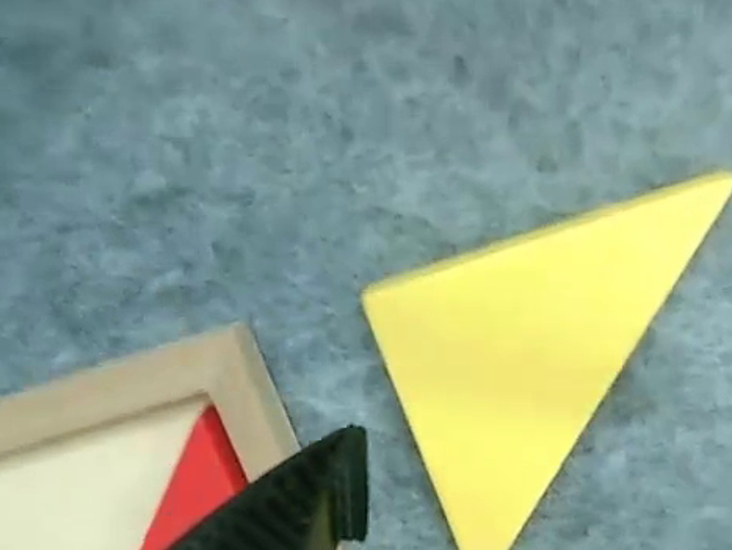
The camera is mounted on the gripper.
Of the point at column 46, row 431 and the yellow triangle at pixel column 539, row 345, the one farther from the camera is the point at column 46, row 431.
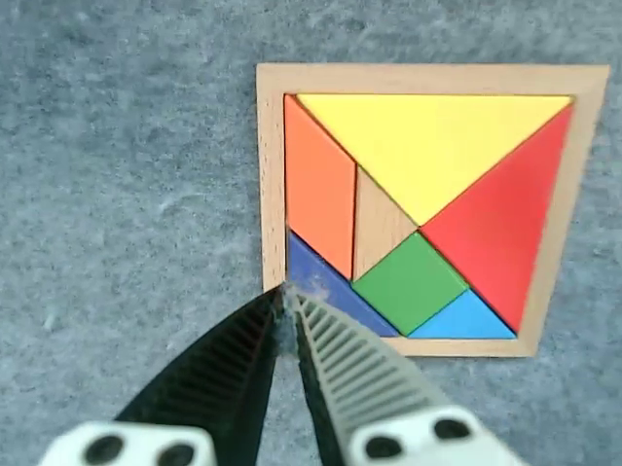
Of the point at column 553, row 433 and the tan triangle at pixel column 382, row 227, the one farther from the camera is the point at column 553, row 433.
